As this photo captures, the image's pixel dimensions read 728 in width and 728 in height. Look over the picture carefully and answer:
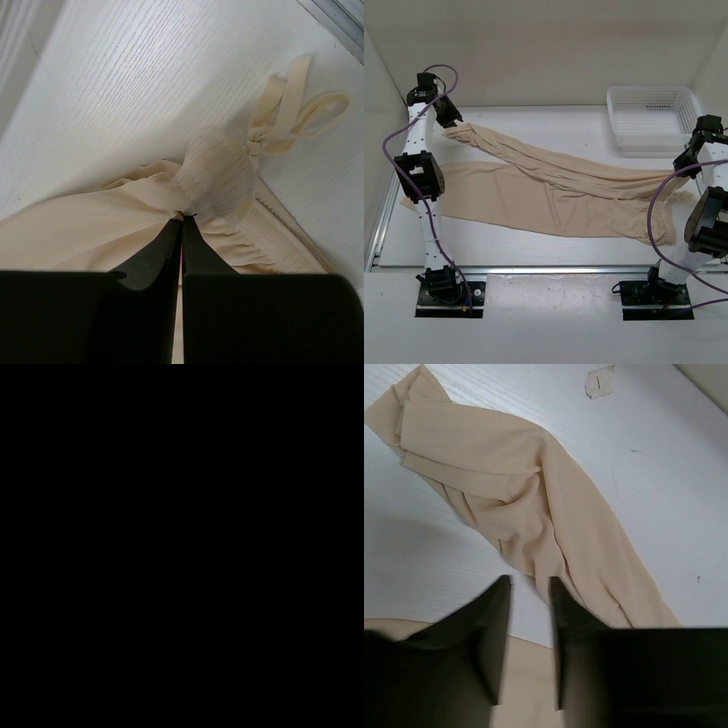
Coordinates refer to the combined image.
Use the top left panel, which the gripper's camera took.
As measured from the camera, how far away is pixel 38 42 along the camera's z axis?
9.36 inches

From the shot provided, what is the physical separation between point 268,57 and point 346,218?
15.2cm

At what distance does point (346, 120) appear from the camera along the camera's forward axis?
22.0 centimetres

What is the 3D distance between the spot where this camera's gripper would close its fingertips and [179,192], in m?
0.015

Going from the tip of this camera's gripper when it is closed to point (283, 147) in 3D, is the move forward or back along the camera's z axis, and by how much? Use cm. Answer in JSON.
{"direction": "forward", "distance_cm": 8.7}

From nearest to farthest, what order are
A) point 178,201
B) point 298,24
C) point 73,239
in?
point 178,201, point 298,24, point 73,239

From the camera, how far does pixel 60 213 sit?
28.8cm

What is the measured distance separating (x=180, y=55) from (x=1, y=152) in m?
0.193

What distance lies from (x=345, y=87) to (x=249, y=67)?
7.1cm

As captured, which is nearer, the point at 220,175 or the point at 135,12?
the point at 220,175

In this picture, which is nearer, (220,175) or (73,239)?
(220,175)

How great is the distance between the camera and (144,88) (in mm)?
237

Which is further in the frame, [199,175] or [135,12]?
[135,12]

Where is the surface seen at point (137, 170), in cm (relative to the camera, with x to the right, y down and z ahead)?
(-3.9, -1.0, 26.3)

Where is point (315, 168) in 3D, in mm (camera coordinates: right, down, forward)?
(109, -11, 239)

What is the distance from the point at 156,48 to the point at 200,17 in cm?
3.9

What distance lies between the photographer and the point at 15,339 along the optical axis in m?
0.030

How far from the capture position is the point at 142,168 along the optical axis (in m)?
0.260

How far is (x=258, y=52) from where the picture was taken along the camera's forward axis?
0.212m

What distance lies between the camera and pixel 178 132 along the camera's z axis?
247mm

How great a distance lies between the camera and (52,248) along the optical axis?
311mm

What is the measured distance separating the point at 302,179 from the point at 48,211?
238 mm

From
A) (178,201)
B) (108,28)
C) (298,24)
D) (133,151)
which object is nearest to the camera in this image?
(178,201)

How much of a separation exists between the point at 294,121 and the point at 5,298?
0.745 feet

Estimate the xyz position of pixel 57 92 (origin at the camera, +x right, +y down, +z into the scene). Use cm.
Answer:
(-10.4, -7.5, 25.2)

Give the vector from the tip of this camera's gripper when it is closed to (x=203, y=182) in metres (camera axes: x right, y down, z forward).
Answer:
(0.011, -0.019, 0.008)

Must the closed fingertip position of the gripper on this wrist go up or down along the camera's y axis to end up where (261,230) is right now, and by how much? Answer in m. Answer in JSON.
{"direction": "down", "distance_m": 0.024}
